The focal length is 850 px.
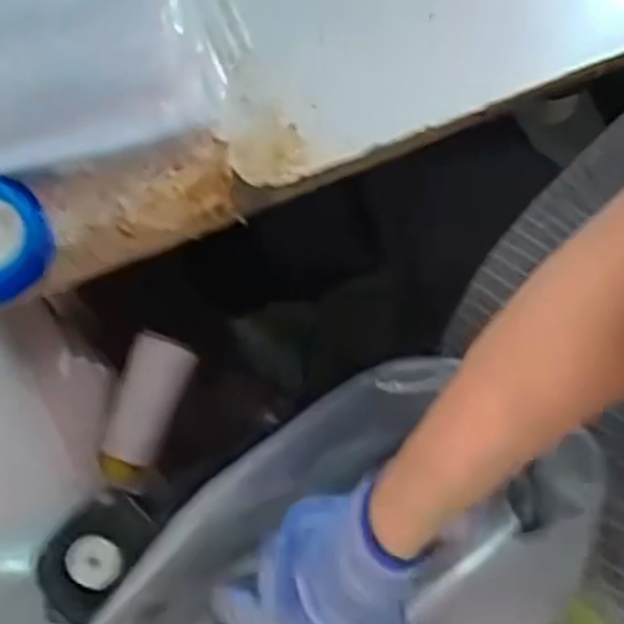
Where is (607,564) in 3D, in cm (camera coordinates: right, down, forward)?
(15.6, 13.3, 45.0)

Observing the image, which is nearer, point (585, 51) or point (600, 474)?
point (600, 474)

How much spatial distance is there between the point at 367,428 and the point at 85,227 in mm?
200

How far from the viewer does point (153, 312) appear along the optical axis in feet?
2.913

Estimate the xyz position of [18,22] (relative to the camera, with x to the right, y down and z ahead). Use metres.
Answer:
(-0.160, -0.159, 0.461)

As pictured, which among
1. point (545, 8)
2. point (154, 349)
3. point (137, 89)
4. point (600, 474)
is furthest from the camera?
point (545, 8)

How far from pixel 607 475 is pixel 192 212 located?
0.269m

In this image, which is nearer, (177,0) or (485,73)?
(177,0)

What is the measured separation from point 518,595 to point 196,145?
312 millimetres

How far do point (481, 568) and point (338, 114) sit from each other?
447mm

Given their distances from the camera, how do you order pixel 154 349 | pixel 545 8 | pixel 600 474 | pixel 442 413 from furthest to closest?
pixel 545 8
pixel 154 349
pixel 600 474
pixel 442 413

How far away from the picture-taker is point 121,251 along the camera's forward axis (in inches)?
19.27

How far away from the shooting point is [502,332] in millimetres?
352

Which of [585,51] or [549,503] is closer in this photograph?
[549,503]

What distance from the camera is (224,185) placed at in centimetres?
49.1

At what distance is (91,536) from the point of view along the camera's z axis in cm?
52.2

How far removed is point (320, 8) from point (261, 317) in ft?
1.037

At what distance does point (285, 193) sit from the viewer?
1.629 ft

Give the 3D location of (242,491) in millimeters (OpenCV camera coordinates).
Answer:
(-38, 97, 471)

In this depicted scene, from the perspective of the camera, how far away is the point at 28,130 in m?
0.484

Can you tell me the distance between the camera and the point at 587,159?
509 millimetres

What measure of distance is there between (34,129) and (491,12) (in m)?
0.473

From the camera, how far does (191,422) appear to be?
2.468ft
